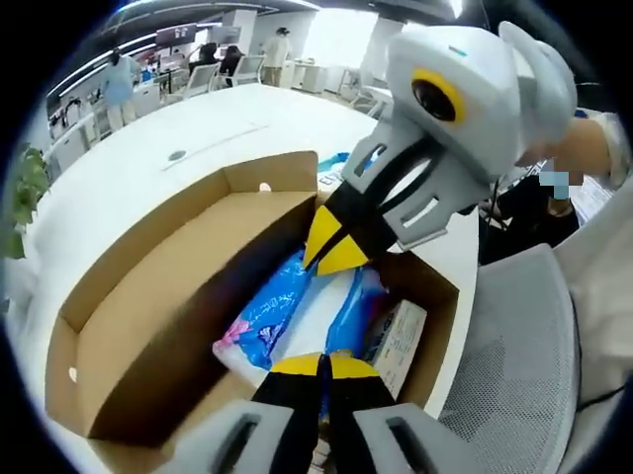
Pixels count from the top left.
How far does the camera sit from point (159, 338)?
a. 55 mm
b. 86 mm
b
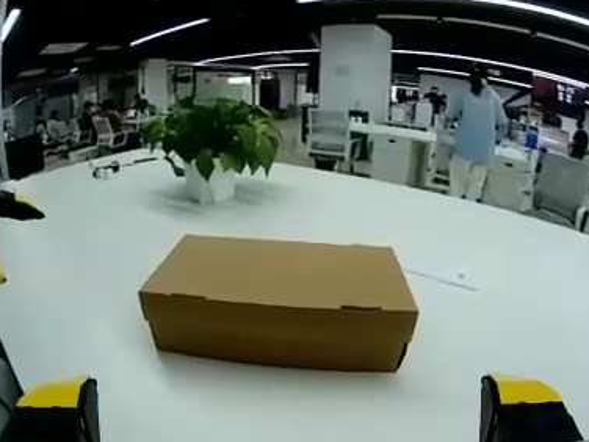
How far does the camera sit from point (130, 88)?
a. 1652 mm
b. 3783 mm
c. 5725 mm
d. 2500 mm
c
